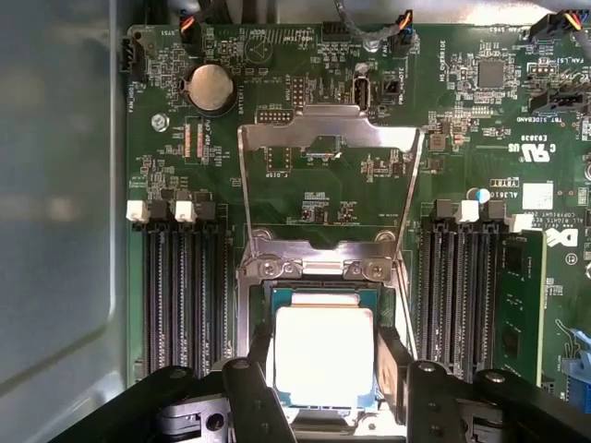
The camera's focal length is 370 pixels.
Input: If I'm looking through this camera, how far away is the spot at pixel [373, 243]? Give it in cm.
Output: 16.0 centimetres.
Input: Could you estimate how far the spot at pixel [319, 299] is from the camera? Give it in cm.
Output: 15.9 centimetres.
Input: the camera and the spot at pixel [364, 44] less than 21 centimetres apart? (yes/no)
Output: Yes.
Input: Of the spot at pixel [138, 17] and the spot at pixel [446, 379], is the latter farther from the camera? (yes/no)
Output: No.
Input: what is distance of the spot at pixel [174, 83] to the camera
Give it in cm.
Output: 16.2 centimetres.
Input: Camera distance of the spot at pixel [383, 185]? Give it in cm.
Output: 16.0 centimetres.
